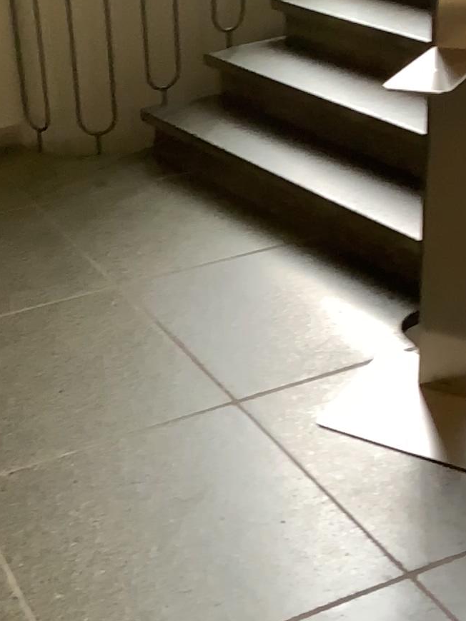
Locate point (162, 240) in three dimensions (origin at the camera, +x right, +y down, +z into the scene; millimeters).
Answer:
(-226, -223, 3617)

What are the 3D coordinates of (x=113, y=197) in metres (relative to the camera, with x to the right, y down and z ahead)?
(-0.42, -0.40, 3.96)

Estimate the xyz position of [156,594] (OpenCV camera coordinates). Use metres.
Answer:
(-0.14, 0.54, 2.17)

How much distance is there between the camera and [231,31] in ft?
15.5

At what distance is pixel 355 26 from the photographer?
13.6 ft

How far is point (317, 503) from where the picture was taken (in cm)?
241

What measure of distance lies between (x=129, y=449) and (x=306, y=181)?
4.20ft

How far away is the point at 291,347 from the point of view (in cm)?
299

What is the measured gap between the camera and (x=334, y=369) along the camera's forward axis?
289cm

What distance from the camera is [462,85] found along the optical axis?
2.39m

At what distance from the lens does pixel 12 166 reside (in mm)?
4296

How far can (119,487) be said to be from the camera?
247cm

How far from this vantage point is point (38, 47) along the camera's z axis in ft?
14.3
